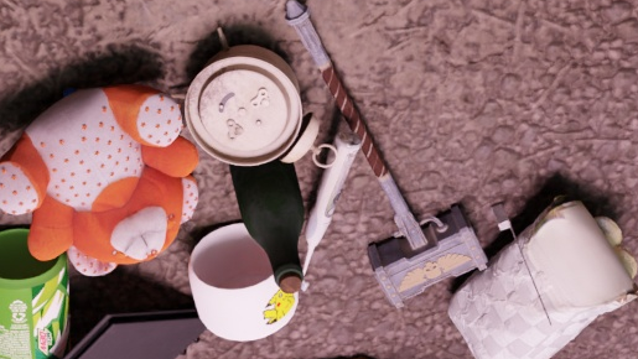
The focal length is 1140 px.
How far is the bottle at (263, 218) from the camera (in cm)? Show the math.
Opposite edges: (260, 165), (294, 293)
Actual span ≈ 10.8 cm
Apparent span = √((294 - 260)² + (293 - 165)²) = 132 px
Distance from the camera = focal length × actual span / apparent span = 1140 × 10.8 / 132 = 93.3 cm
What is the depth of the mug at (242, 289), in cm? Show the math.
Opposite edges: (200, 239), (273, 334)
Actual span ≈ 10.8 cm
Apparent span = √((273 - 200)² + (334 - 239)²) = 120 px
Distance from the camera = focal length × actual span / apparent span = 1140 × 10.8 / 120 = 102.6 cm
